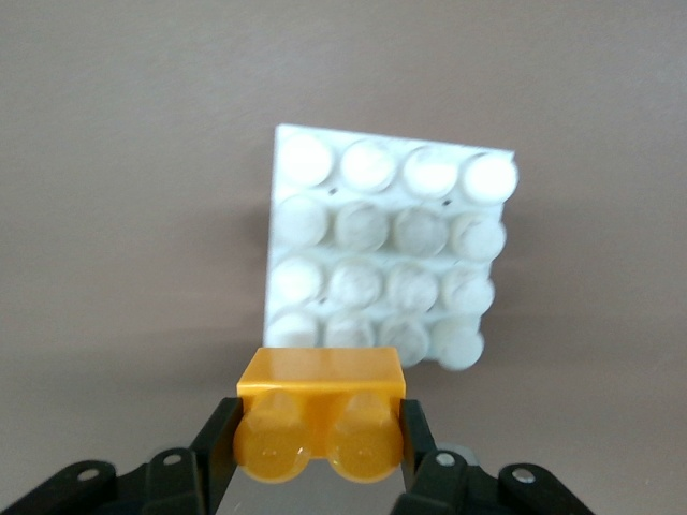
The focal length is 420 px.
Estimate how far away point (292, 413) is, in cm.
13.8
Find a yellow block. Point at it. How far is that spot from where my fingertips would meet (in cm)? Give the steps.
Where the fingertips would meet: pixel (320, 419), depth ≈ 16.4 cm
Yellow block: pixel (316, 402), depth ≈ 14.9 cm
Ahead = object depth - fingertip depth = 14.9 - 16.4 = -1.5 cm
Right of the fingertips ≈ -0.1 cm
Down from the fingertips ≈ -1.2 cm
Total distance = √(ahead² + right² + down²) = √((-1.5)² + (-0.1)² + (-1.2)²) = 1.9 cm
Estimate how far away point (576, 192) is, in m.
0.243
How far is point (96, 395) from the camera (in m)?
0.252
